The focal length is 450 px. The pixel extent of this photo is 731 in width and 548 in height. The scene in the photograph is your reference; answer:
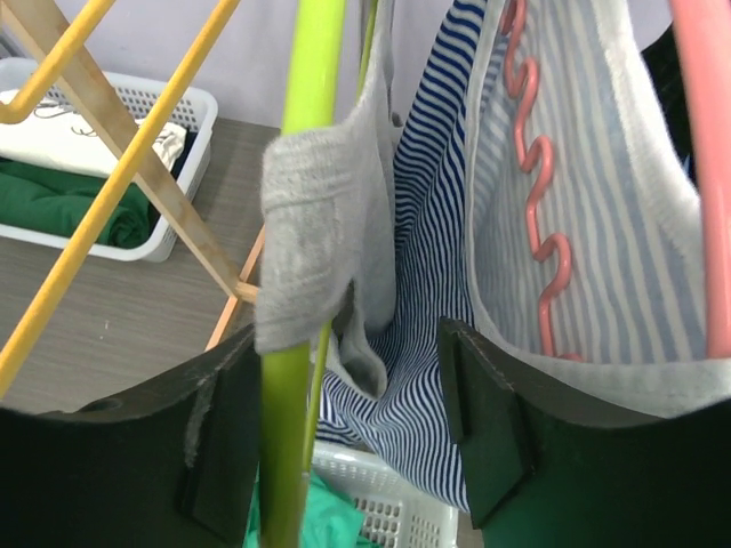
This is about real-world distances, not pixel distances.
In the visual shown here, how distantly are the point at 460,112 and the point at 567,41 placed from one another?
93 mm

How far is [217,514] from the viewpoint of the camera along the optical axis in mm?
92

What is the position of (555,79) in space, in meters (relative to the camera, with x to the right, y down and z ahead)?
(0.088, -0.090, 0.206)

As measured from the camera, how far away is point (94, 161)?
1.896 feet

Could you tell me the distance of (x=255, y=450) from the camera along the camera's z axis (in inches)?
4.70

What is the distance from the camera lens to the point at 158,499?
0.068 meters

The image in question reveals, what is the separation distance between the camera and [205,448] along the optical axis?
0.085m

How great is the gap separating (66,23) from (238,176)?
450 millimetres

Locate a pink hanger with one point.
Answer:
(545, 163)

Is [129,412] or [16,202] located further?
[16,202]

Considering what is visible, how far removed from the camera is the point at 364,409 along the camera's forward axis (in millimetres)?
362

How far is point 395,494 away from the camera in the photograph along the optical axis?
0.508m

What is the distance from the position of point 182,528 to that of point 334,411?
38.3 cm

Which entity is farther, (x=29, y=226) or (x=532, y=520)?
(x=29, y=226)

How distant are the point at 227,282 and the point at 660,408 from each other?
19.43 inches

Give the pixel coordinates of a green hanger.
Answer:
(311, 80)

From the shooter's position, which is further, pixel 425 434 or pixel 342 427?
pixel 342 427

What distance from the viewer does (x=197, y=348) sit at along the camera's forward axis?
58.2 cm

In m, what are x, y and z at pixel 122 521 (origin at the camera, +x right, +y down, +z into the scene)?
(-0.035, 0.035, 0.063)
